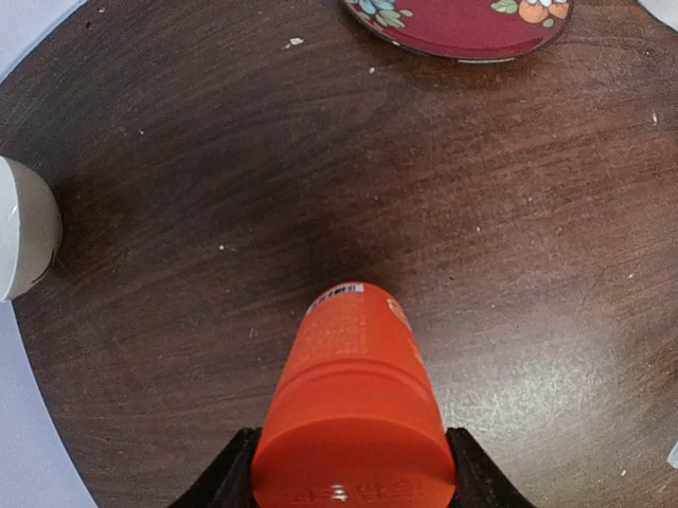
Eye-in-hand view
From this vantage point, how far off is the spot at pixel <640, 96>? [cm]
About 17.1 cm.

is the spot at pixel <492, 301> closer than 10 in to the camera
Yes.

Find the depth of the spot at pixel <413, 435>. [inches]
About 2.8 in.

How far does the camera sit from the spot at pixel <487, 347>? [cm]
About 19.9 cm.

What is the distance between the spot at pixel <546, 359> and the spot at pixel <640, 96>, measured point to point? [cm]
About 19.4 cm.

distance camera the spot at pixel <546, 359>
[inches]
About 7.7 in.

